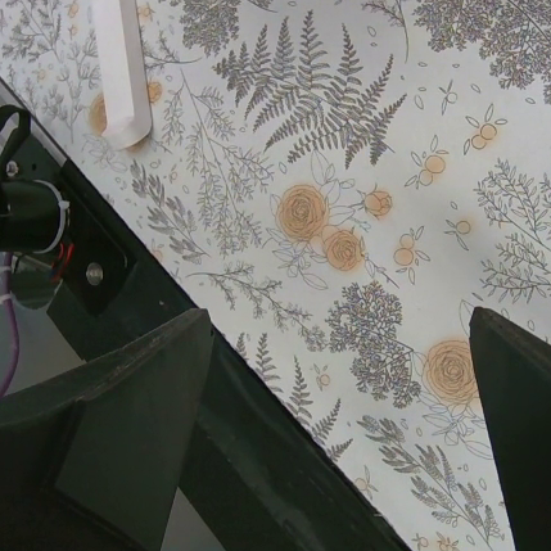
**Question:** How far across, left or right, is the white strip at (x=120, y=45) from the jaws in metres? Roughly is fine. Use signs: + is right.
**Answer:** -0.18

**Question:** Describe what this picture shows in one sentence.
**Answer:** A wrist camera view of dark gripper jaws over a white surface printed with grey ferns, sprigs and orange-tan roses, with a white bar at the upper left and a dark green edge running diagonally beside some hardware and a purple cable.

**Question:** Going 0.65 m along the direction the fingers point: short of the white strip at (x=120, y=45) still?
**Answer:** no

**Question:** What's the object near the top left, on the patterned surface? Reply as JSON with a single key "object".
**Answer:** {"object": "white elongated bar with a rounded end"}

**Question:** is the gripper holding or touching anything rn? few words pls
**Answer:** Nothing visible between the jaws

